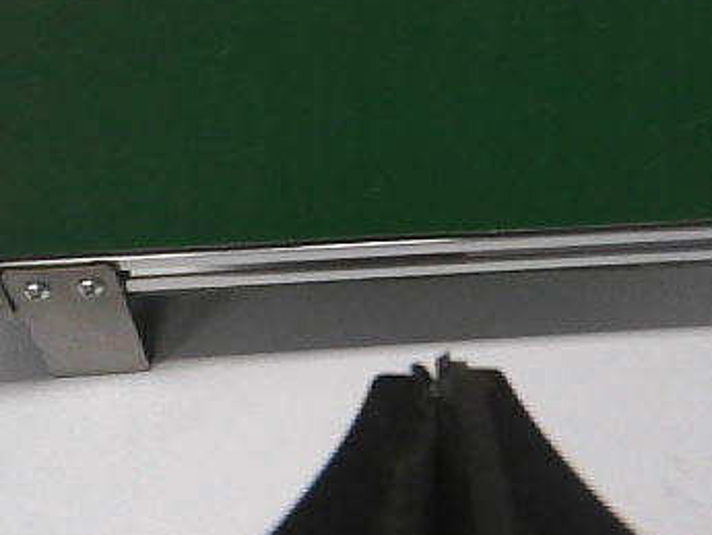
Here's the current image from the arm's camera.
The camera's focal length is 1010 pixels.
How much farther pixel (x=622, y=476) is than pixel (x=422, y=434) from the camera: 247 millimeters.
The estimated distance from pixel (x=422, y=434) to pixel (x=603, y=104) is 266 millimeters.
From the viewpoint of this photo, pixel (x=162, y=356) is 374 millimeters away.
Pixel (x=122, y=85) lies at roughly 351 millimeters from the camera.
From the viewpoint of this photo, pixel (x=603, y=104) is 345 millimeters away.
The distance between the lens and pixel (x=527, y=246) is 320 millimeters.
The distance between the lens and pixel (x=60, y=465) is 352 millimeters.
